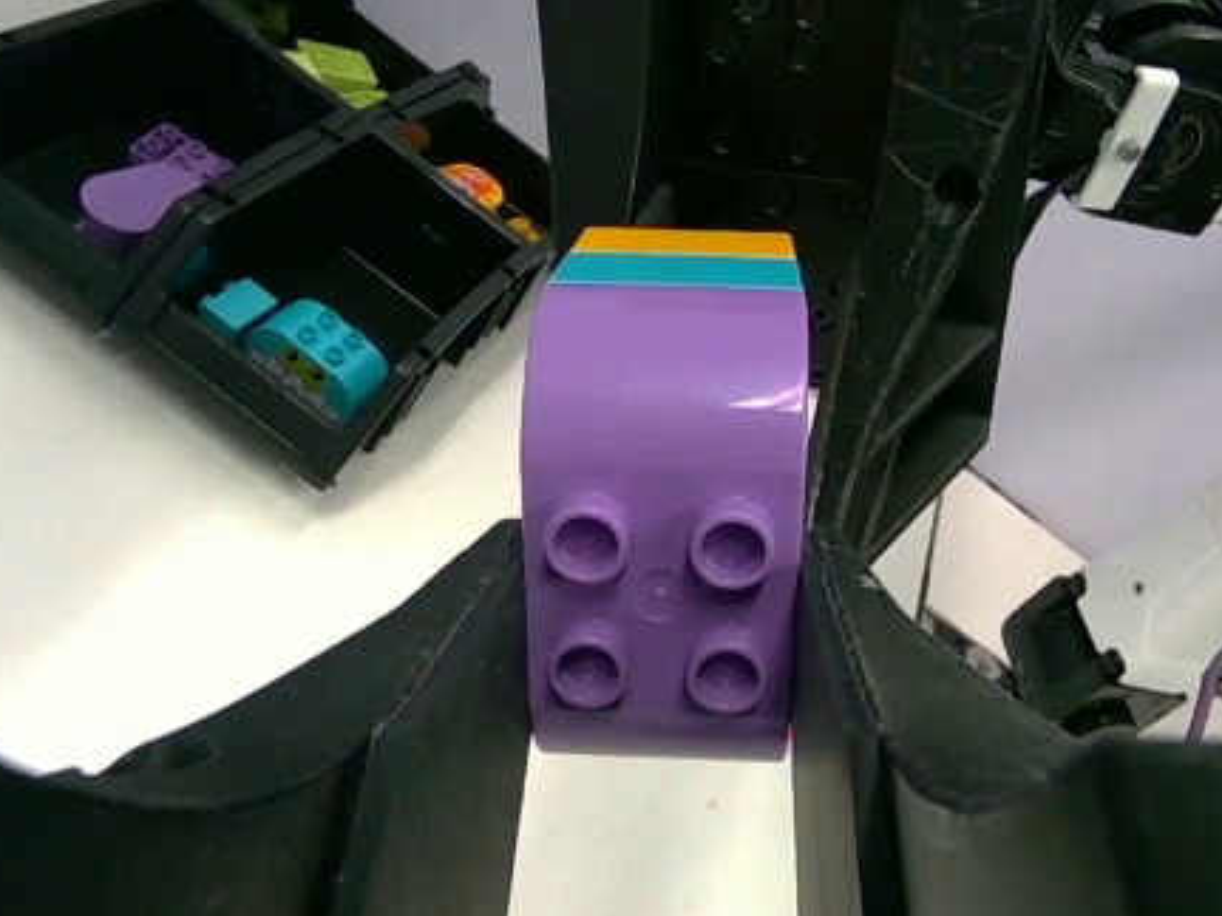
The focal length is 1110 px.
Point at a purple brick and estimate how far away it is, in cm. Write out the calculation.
Location: (664, 392)
Edge pixels: (650, 752), (673, 287)
Span in pixels = sqrt((673 - 650)^2 + (752 - 287)^2) = 466 px
Real span ≈ 5.5 cm
Depth = focal length * real span / span in pixels = 1110 * 5.5 / 466 = 13.1 cm
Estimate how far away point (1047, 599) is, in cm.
59.0
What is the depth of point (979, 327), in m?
0.210
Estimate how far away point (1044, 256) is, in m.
0.793
